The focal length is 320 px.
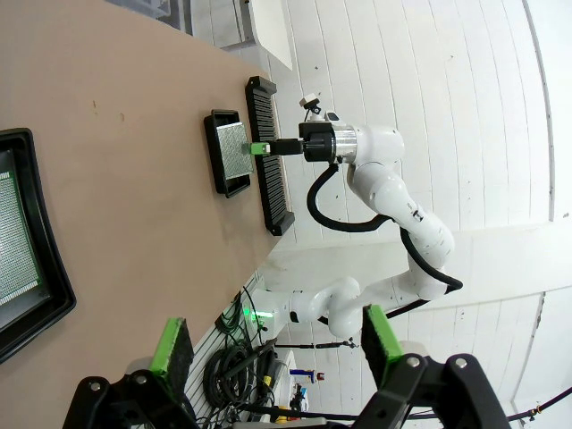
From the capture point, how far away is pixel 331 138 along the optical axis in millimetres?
667

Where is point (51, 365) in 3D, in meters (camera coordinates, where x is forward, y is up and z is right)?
(0.257, -0.157, -0.251)

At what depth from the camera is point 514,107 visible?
1708 millimetres

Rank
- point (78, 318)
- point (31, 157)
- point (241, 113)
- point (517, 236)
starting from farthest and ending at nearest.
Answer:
point (517, 236) > point (241, 113) > point (78, 318) > point (31, 157)

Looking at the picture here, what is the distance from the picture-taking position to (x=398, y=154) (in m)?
0.71

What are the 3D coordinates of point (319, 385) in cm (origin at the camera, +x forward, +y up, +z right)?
(250.0, -142.2, 29.2)

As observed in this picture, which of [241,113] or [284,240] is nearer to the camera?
[241,113]

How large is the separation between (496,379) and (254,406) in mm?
2461

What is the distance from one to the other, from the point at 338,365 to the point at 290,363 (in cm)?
122.7

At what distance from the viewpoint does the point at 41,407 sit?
22.5cm

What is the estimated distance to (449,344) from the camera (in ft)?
7.09

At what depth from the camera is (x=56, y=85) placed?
290mm

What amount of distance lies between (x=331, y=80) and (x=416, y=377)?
2137 millimetres

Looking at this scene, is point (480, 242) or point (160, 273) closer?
point (160, 273)

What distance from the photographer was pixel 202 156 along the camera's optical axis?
63.2 cm

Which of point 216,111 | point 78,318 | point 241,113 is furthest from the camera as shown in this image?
point 241,113

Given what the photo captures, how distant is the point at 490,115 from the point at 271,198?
1.73 metres

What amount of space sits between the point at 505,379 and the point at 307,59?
119.54 inches

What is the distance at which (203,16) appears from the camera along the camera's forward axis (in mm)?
2026

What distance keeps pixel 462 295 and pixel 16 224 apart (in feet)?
7.83

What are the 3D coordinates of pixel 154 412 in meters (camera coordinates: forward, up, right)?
(0.084, -0.061, -0.041)

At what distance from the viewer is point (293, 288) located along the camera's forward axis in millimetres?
2276
